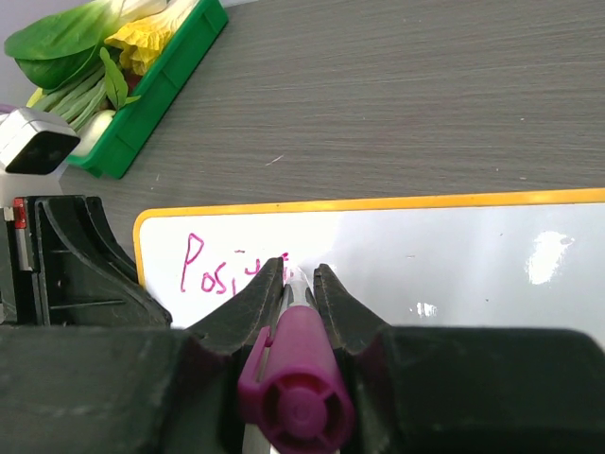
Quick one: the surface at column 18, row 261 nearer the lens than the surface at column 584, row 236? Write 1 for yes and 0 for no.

0

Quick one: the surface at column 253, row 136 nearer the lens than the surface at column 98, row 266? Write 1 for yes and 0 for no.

0

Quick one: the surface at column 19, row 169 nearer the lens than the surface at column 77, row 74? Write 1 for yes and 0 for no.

1

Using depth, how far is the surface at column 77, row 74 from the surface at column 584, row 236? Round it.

About 0.60 m.

